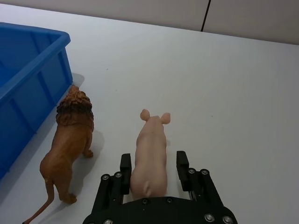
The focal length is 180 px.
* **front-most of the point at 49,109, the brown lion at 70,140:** the brown lion at 70,140
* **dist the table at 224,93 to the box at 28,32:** 11.6 inches
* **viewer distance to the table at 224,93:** 11.5 inches
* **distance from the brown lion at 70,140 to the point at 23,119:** 2.9 inches
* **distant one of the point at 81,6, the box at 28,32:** the point at 81,6
